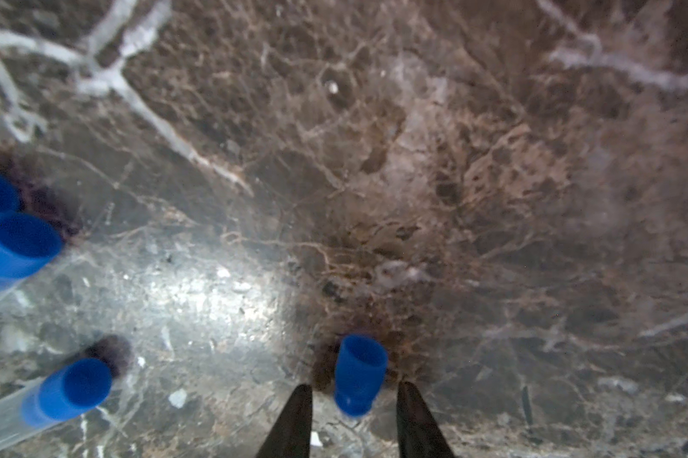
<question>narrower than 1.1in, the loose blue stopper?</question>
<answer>Yep</answer>
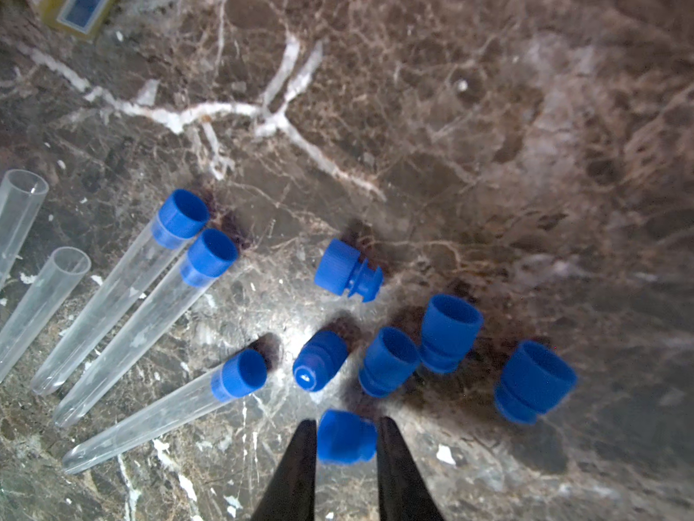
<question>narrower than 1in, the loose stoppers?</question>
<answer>Yep</answer>
